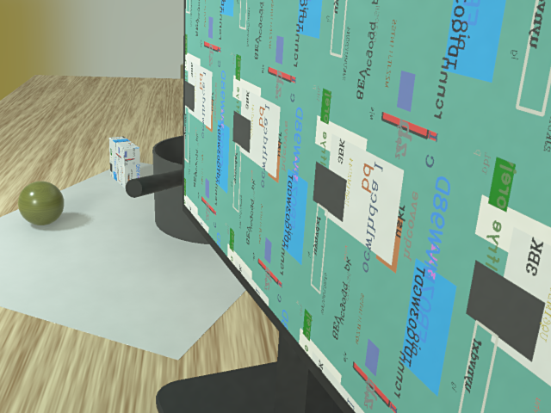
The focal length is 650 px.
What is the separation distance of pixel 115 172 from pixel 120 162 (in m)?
0.042

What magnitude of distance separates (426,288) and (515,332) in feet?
0.198

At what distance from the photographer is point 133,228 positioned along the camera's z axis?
97.7 centimetres

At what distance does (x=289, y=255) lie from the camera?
0.483 meters

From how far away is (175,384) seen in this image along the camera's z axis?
609 mm

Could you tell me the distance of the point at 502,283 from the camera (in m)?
0.282

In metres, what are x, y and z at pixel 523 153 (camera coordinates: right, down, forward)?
(0.098, -0.021, 0.264)

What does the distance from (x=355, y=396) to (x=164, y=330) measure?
34.8 cm

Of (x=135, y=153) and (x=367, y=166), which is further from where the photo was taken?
(x=135, y=153)

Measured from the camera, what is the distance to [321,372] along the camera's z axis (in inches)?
17.81

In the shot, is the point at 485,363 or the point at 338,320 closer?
the point at 485,363

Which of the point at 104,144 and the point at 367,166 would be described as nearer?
the point at 367,166

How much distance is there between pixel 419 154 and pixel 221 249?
1.102ft

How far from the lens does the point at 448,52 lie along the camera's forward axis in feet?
0.983

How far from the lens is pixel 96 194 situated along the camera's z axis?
43.51 inches

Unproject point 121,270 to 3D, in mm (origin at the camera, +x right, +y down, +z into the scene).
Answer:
(-201, 84, 843)

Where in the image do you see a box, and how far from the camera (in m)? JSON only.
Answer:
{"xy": [124, 160], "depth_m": 1.122}

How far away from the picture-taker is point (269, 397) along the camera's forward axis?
600mm

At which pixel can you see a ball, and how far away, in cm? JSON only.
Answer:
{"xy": [40, 203], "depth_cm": 92.9}
